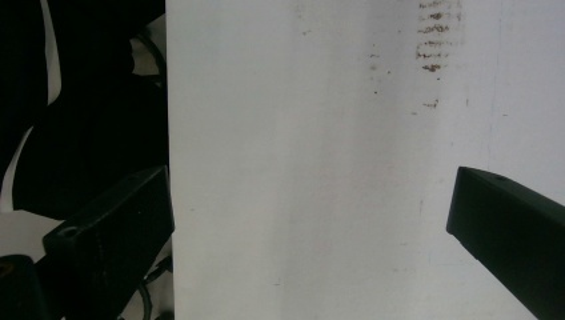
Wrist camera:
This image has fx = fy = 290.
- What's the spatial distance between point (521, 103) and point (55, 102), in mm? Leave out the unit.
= 492
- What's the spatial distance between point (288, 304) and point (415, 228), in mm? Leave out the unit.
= 144
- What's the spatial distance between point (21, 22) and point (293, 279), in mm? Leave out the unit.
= 363
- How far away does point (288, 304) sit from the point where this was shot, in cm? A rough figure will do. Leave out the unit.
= 28
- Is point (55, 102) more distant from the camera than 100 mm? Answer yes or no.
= Yes.
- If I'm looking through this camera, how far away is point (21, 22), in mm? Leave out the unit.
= 280
